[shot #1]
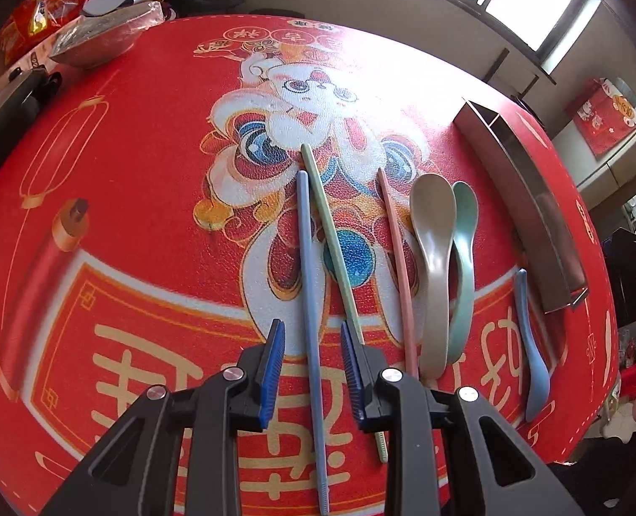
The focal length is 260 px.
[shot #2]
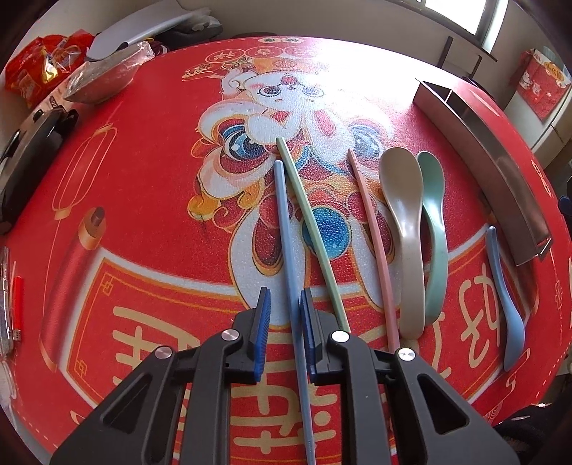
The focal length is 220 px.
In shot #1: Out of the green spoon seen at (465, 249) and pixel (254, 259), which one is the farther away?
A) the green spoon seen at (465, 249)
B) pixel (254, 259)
A)
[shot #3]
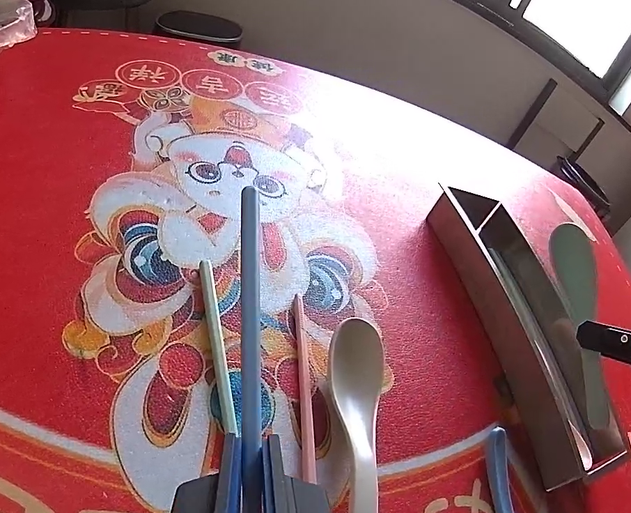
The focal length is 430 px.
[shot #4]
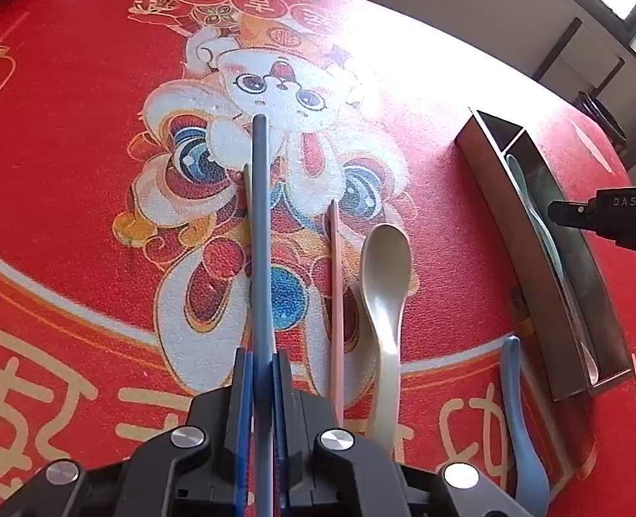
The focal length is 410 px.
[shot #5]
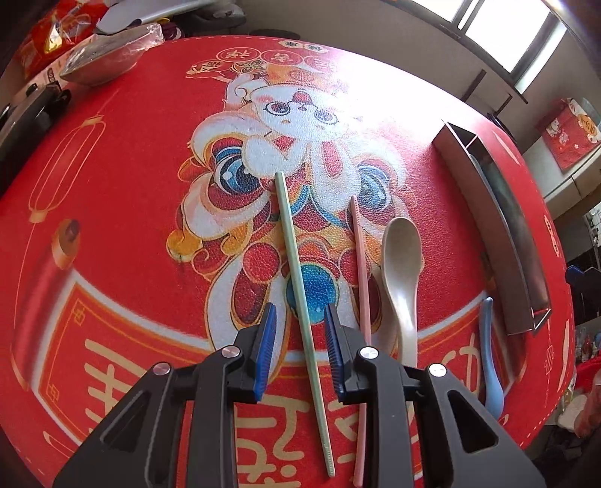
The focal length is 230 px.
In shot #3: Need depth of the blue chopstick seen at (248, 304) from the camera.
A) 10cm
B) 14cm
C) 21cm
B)
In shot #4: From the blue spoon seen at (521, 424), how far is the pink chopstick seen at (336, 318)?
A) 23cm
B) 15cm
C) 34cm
B)
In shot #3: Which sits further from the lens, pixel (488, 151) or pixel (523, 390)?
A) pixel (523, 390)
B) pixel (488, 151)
B)
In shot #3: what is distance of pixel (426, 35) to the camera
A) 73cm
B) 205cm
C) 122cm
C)
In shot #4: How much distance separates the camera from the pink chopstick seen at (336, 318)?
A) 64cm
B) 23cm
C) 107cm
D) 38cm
B)
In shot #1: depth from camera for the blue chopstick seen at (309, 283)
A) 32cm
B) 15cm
B)
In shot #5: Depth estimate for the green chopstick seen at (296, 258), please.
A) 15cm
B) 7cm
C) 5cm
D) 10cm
A)
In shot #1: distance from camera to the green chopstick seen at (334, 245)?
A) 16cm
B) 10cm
A)
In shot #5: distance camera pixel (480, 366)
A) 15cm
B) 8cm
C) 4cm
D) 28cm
A)
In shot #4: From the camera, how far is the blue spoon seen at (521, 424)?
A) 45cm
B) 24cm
B)
